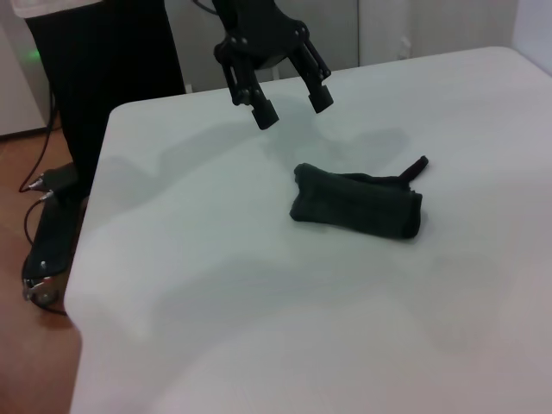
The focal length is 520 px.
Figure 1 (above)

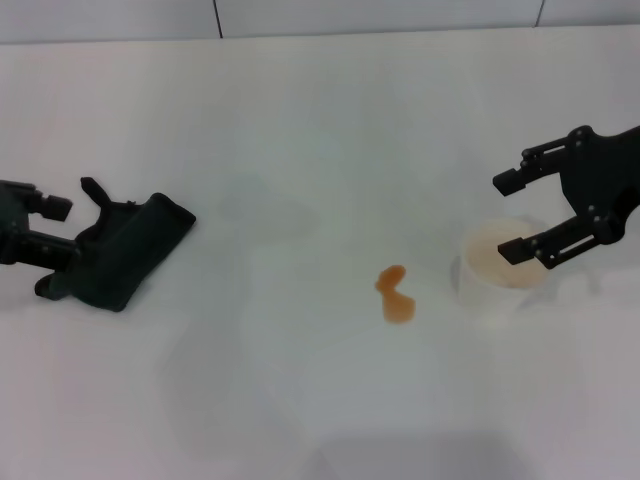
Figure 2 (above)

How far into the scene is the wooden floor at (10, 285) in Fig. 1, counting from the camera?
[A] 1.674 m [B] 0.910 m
[A] 1.674 m
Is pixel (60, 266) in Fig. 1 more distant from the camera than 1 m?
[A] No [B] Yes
[B] Yes
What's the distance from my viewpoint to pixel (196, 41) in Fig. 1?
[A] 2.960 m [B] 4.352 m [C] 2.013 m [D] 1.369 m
[C] 2.013 m
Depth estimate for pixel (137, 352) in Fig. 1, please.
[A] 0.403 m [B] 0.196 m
[A] 0.403 m
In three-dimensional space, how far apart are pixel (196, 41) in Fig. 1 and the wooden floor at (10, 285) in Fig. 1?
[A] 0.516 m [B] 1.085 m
[B] 1.085 m
